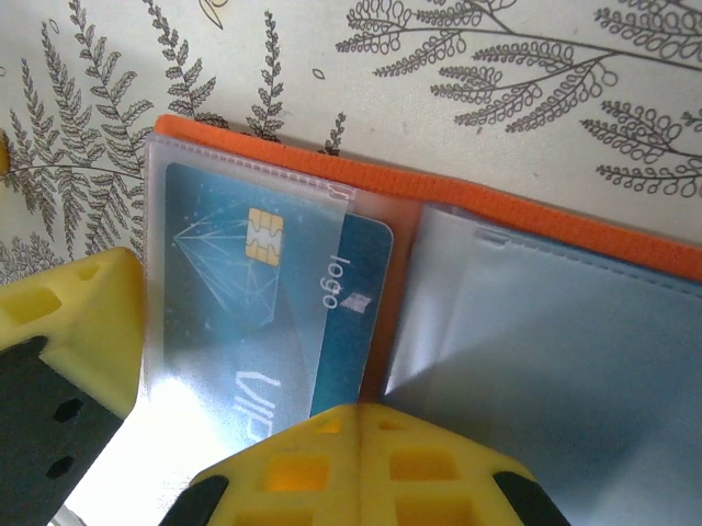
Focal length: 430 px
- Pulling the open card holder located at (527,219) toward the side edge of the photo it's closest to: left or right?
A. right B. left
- A
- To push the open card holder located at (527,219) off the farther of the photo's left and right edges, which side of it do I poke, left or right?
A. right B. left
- A
